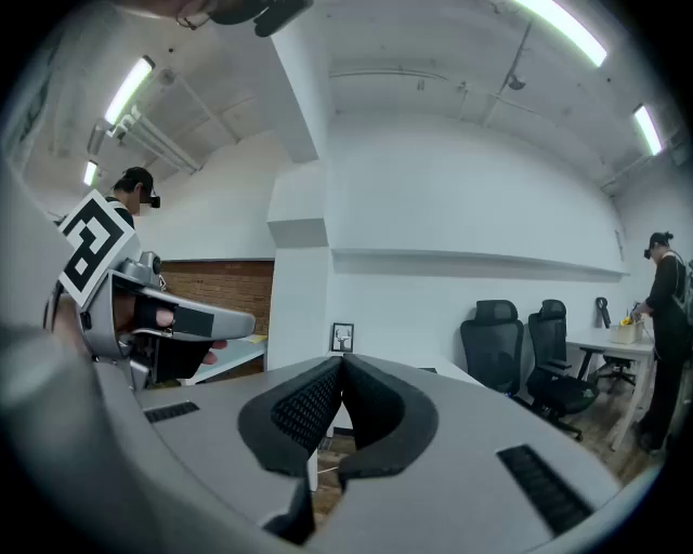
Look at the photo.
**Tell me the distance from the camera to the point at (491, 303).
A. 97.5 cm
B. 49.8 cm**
A.

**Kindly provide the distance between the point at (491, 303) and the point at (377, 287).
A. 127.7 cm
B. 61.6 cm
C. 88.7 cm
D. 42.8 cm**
C.

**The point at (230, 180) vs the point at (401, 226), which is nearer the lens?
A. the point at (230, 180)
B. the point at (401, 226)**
B.

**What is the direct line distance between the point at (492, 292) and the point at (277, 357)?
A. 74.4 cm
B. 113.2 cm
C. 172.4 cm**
C.

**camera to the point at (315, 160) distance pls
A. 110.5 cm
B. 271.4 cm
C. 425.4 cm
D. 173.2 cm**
A.

